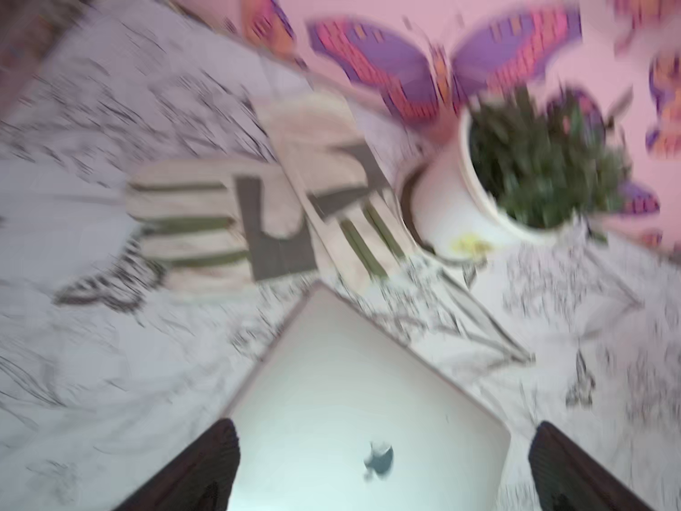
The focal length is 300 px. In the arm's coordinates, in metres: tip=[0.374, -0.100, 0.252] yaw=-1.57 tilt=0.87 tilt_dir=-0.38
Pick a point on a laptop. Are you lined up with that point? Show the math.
Laptop: pixel (342, 421)
Spot straight below the gripper: (288, 394)
Offset right in the image ≈ 0.057 m
Offset up in the image ≈ -0.026 m
Image right, in the arm's axes = (cos(yaw), sin(yaw)) = (cos(-1.57), sin(-1.57)) = (0.001, -1.000)
Image up, in the arm's axes = (-sin(yaw), cos(yaw)) = (1.000, 0.001)
Move = offset right · image right + offset up · image up = 0.057 · (0.001, -1.000) + (-0.026) · (1.000, 0.001) = (-0.026, -0.057) m
Goal = tip + move = (0.374, -0.100) + (-0.026, -0.057) = (0.348, -0.157) m
Length of the move = √((-0.026)² + (-0.057)²) = 0.063 m
Lined up (within 0.02 m)? 0.063 ≥ 0.02, so no
